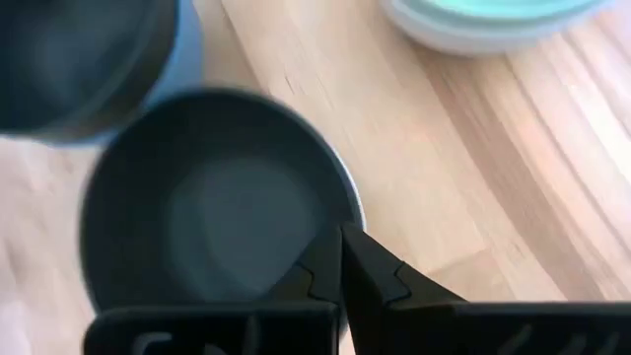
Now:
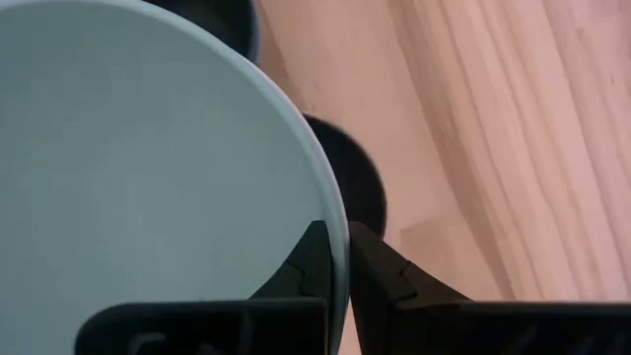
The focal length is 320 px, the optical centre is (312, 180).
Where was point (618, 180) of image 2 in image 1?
out of view
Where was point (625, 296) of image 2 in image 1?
out of view
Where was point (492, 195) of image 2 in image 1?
[574, 210]
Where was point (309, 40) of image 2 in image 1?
[274, 31]
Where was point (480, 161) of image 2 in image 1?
[541, 157]
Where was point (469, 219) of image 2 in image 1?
[541, 252]
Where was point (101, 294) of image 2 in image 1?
out of view
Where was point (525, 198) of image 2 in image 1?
out of view
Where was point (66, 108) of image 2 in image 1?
out of view
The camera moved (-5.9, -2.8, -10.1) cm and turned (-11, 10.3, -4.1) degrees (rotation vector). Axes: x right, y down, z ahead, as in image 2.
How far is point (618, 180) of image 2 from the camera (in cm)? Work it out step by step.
In image 1: out of view, so can't triangulate
Depth ≈ 32.8 cm
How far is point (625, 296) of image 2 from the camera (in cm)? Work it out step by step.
In image 1: out of view, so can't triangulate
Depth ≈ 34.1 cm
